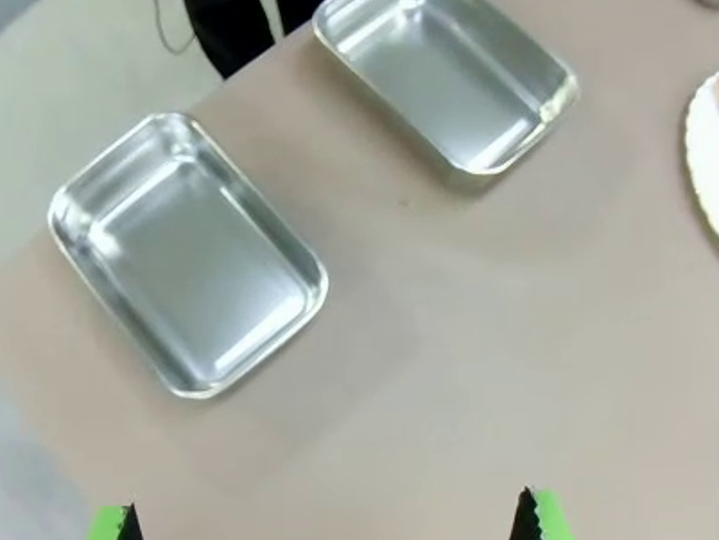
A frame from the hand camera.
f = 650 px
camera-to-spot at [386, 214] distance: 48cm
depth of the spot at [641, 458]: 44cm
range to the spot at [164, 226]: 47cm
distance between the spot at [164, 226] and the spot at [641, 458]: 40cm
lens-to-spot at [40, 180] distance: 145cm
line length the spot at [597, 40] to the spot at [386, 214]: 26cm
